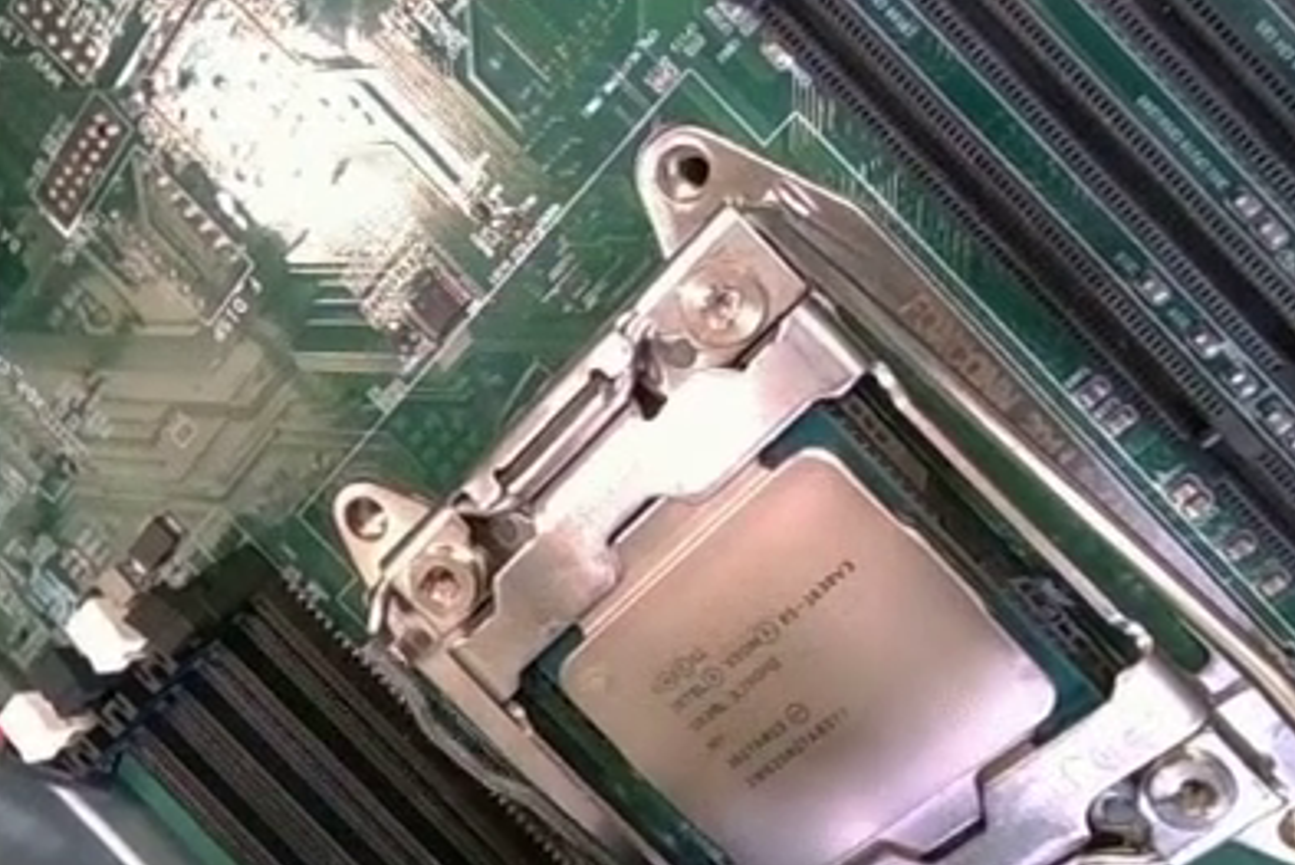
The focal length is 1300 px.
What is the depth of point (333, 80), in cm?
14.5
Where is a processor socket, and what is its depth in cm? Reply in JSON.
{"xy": [790, 666], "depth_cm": 14.2}
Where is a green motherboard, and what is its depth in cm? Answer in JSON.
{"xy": [287, 162], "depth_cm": 15.0}
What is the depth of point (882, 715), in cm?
14.1
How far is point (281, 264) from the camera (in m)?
0.155
